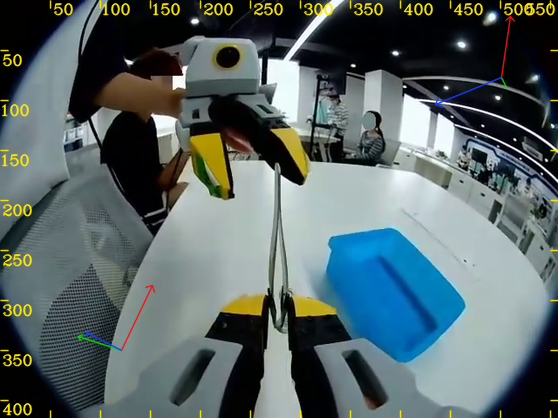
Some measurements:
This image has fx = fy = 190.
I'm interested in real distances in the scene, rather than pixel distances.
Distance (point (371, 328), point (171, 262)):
26 centimeters
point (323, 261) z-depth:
25 centimeters
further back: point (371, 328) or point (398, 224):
point (398, 224)
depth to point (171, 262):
23 centimeters
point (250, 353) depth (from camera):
5 centimeters
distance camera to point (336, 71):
141 centimeters
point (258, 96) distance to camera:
17 centimeters
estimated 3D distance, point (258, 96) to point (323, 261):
23 centimeters
